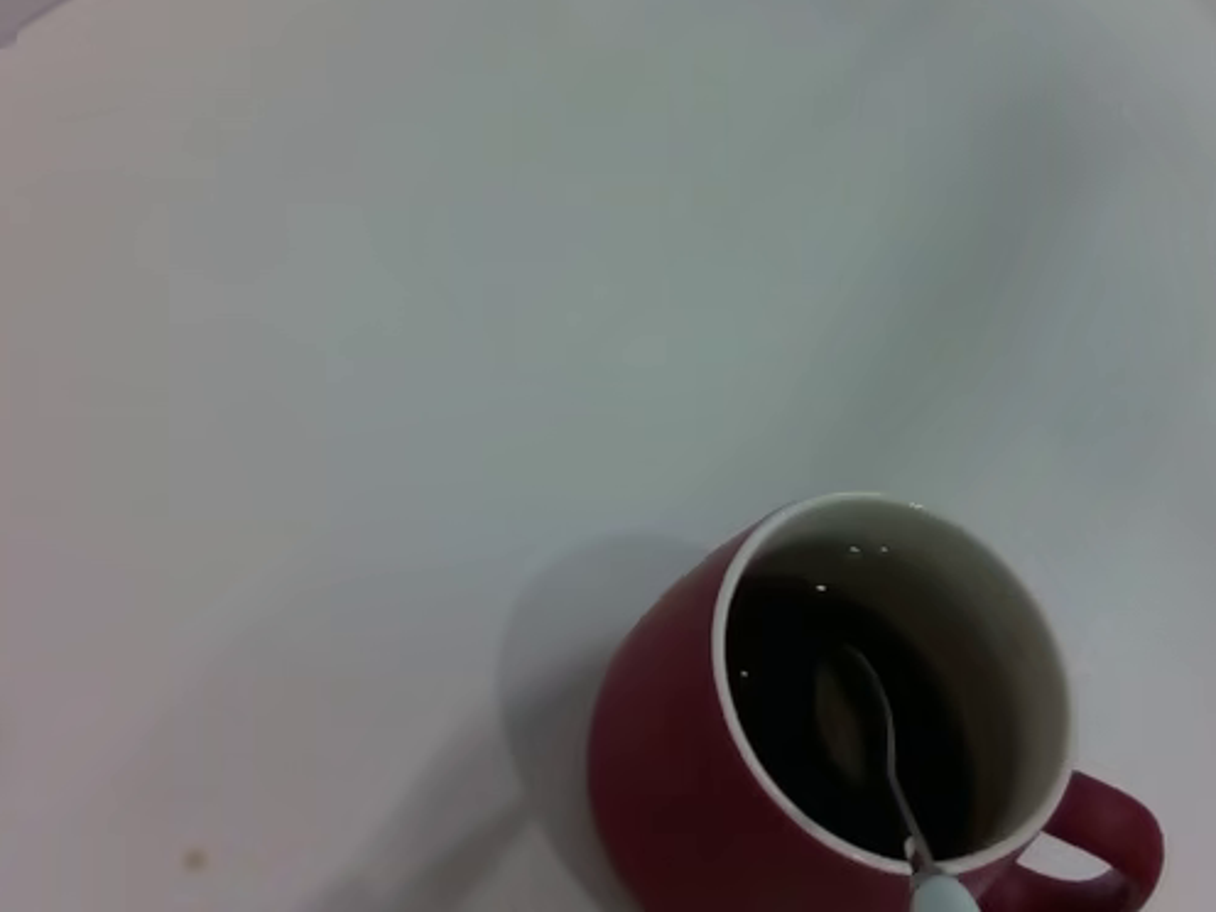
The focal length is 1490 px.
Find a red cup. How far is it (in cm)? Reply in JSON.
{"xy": [660, 768], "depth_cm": 30.0}
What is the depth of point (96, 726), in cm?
33.2
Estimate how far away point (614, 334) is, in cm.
42.8
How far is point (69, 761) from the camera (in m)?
0.33
